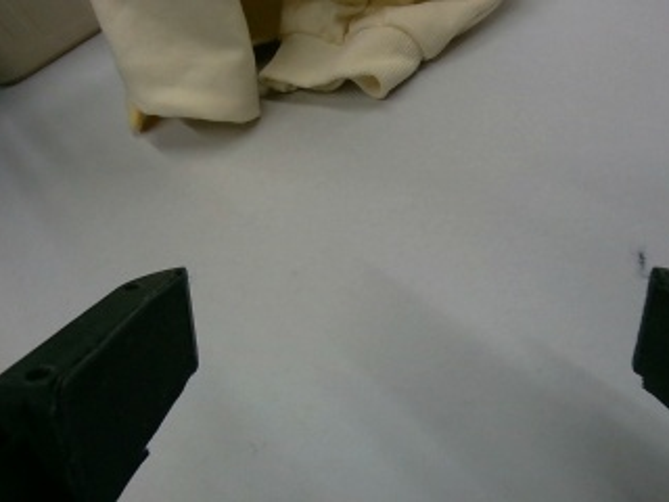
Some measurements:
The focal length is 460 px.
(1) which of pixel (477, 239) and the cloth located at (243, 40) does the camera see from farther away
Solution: The cloth located at (243, 40)
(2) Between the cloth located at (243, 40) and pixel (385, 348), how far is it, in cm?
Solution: About 16.4 centimetres
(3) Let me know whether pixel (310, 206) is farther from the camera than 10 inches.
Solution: Nope
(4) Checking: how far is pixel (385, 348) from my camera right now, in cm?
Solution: About 14.2 centimetres
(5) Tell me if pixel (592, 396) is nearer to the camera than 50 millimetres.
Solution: Nope
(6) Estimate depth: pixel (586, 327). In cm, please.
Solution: About 12.4 centimetres
